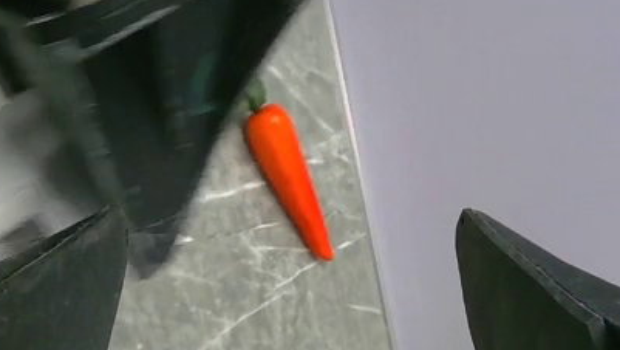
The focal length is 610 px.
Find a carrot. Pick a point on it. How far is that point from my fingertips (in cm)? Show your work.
Where the fingertips would meet: pixel (288, 225), depth ≈ 14.9 cm
Carrot: pixel (269, 129), depth ≈ 56.8 cm
Ahead = object depth − fingertip depth = 56.8 − 14.9 = 41.9 cm
Right of the fingertips ≈ -3.2 cm
Down from the fingertips ≈ -3.8 cm
Straight-line distance = √(ahead² + right² + down²) = √(41.9² + (-3.2)² + (-3.8)²) = 42.2 cm
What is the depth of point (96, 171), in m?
0.139
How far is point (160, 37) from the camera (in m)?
0.136
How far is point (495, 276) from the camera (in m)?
0.116
